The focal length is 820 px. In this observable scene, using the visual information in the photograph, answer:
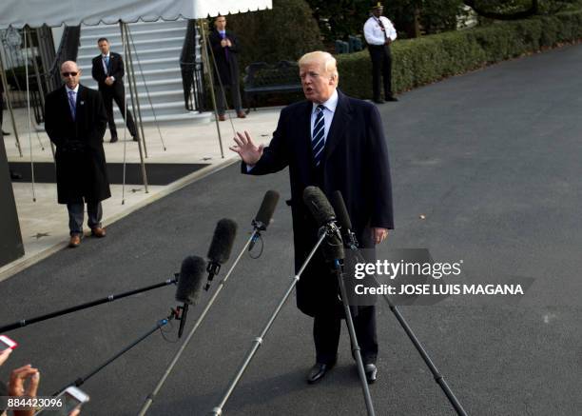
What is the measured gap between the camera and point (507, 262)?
7.89 m

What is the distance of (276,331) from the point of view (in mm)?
6762

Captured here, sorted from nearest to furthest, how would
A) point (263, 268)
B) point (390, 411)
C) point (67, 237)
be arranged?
1. point (390, 411)
2. point (263, 268)
3. point (67, 237)

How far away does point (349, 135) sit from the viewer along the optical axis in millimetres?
5395

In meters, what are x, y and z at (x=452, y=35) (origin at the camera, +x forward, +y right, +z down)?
(23.17, 4.57, -4.88)

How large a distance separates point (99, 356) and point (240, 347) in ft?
3.76

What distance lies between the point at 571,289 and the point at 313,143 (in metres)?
3.07

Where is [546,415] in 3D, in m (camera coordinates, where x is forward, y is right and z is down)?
(5.19, 1.62, 1.32)

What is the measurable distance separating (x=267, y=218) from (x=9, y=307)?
3.98 meters

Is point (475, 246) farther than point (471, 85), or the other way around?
point (471, 85)

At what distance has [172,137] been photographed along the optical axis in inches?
639

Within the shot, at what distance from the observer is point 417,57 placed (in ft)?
68.1

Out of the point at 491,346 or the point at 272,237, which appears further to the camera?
the point at 272,237

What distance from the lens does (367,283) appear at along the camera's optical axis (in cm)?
455

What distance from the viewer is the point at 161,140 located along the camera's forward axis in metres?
15.9

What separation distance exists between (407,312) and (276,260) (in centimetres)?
198

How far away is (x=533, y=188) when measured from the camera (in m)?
10.4

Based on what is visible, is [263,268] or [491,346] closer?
[491,346]

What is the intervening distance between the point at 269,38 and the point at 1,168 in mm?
14056

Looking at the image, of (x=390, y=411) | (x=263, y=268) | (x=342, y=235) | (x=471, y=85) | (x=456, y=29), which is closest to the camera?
(x=342, y=235)

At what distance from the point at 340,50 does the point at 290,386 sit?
19282 millimetres

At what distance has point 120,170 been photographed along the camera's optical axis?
13.4 metres

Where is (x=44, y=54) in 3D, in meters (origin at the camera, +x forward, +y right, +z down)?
(20.95, -6.32, -3.92)
